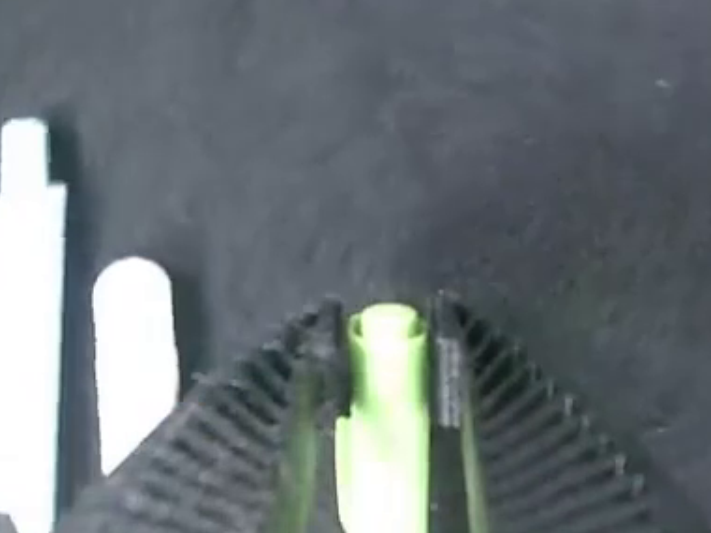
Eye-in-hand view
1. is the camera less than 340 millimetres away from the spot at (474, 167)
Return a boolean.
True
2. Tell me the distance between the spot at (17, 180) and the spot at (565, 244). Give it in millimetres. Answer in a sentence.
The straight-line distance between the spot at (17, 180) and the spot at (565, 244) is 89 millimetres.
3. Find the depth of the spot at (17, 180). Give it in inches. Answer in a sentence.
In camera coordinates, the spot at (17, 180) has a depth of 5.5 inches.
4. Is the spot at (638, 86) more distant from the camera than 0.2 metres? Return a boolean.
False
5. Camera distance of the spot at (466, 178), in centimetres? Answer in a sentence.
The spot at (466, 178) appears at a camera distance of 13.7 centimetres.
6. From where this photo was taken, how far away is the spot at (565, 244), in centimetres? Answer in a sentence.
Seen from the camera, the spot at (565, 244) lies at a depth of 13.9 centimetres.
